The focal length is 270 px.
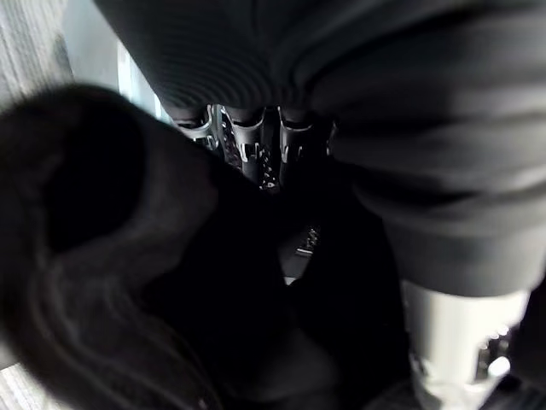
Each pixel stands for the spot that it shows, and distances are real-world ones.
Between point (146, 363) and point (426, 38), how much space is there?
92 millimetres

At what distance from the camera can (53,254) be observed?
70 millimetres

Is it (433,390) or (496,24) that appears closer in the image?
(496,24)

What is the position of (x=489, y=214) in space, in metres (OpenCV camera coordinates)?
(0.044, -0.001, 0.056)

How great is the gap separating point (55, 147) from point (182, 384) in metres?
0.072

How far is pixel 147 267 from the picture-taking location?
0.285ft

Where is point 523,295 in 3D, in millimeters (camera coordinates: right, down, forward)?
(56, 17, 61)

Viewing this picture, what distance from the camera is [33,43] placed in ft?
1.346

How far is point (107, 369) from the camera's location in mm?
66

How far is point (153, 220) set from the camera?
0.104 meters

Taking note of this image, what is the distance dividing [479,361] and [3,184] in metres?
0.127

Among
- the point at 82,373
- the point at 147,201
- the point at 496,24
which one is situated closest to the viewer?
the point at 496,24

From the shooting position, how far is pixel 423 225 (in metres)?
0.060

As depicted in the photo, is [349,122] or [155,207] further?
[155,207]

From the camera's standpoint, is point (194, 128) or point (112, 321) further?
point (194, 128)

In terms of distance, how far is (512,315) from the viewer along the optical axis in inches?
2.43

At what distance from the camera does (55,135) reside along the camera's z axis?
7.2 cm

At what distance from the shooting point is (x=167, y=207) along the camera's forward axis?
3.63 inches

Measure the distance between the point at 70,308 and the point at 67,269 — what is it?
1.0cm

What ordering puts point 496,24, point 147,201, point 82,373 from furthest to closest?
point 147,201
point 82,373
point 496,24

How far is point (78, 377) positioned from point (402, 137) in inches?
3.64

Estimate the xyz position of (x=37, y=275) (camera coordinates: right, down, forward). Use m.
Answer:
(-0.062, 0.014, 0.068)

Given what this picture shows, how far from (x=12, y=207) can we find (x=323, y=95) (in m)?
0.085
